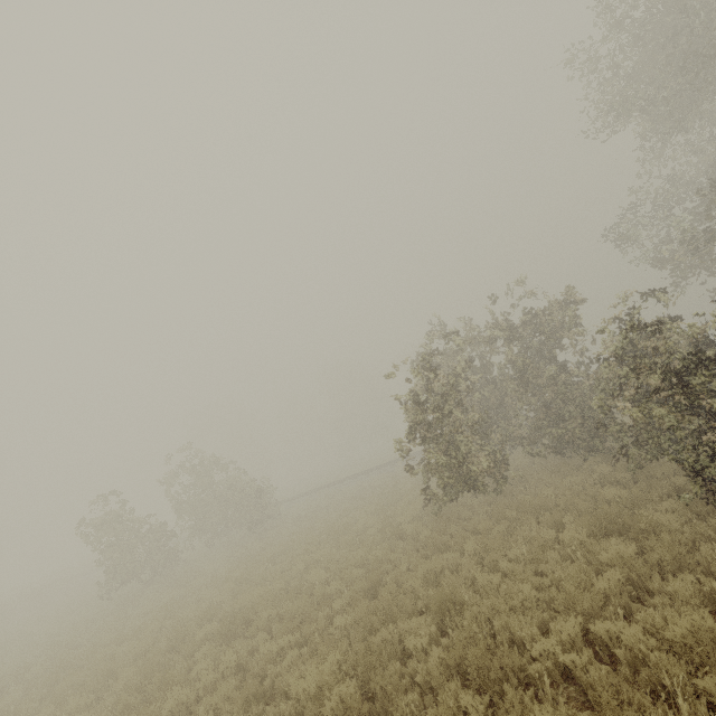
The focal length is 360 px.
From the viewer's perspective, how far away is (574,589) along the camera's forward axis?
588 cm

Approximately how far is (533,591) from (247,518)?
2044 cm

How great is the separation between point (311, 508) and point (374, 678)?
2050 centimetres

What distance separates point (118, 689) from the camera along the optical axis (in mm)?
8867

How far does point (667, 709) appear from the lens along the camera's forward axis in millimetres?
3773

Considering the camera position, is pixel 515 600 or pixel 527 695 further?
pixel 515 600

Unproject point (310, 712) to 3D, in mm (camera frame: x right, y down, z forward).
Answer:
(-770, 5733, 5797)

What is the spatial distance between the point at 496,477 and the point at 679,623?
7165 millimetres

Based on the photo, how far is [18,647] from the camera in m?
15.8

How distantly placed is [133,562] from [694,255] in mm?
30162

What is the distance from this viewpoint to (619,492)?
8.87 m

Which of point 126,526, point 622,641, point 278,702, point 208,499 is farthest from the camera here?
point 208,499

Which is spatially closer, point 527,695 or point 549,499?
point 527,695

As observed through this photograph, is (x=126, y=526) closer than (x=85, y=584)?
Yes

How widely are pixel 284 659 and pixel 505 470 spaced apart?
28.8 ft

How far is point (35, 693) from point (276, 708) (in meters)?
10.8

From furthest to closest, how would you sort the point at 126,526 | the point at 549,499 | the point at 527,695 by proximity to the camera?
the point at 126,526 > the point at 549,499 > the point at 527,695

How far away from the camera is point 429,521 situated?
13.1 meters

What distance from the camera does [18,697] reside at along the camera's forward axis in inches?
422

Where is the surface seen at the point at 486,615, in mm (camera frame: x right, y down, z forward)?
(2285, 4600, 6387)

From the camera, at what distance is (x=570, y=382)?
1442 cm
